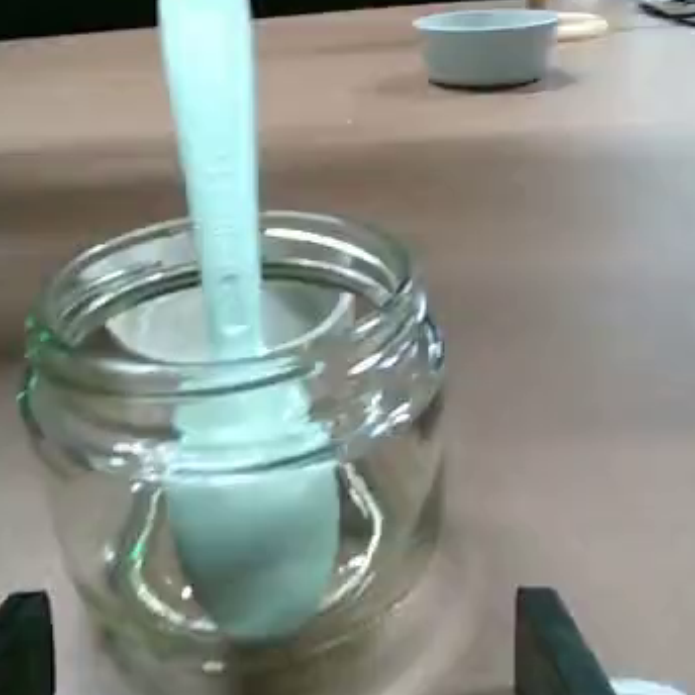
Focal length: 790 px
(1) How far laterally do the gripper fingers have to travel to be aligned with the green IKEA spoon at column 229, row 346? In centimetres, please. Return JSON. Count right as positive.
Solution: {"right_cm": -1.3}
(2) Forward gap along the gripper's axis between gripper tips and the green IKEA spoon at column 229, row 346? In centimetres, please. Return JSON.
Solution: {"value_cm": 1.4}
